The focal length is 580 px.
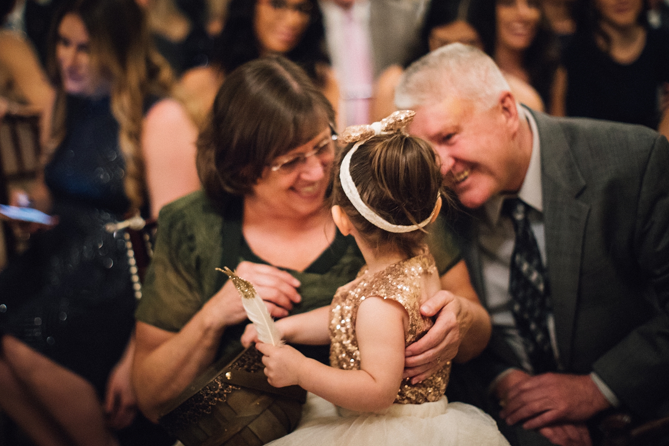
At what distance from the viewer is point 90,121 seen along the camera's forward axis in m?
2.18

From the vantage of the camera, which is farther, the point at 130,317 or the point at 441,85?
the point at 130,317

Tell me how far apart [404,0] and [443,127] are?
2.58m

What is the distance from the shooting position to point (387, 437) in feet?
3.91

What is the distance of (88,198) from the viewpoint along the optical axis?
2184 mm

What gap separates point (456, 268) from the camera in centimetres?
152

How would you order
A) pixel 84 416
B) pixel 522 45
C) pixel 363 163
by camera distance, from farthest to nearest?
pixel 522 45 > pixel 84 416 > pixel 363 163

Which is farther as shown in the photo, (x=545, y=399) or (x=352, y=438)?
(x=545, y=399)

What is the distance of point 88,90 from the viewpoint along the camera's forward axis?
217cm

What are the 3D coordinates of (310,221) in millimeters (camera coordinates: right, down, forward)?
(-63, -3, 1528)

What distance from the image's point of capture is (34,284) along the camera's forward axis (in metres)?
2.09

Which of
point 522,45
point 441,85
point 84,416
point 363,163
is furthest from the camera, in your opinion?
point 522,45

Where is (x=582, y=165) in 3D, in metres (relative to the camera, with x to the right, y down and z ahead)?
(0.64, -0.15, 1.52)

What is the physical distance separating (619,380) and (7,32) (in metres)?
2.94

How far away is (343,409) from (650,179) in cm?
94

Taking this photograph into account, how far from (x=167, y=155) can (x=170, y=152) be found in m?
0.02

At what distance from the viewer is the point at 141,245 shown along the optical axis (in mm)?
1859

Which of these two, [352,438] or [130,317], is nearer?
[352,438]

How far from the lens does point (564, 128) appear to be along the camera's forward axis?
5.12 ft

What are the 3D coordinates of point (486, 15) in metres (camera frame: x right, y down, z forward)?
(0.62, -0.85, 2.39)

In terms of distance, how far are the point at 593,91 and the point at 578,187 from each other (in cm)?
37

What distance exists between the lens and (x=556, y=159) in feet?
5.04

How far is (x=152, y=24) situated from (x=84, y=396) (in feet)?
8.10
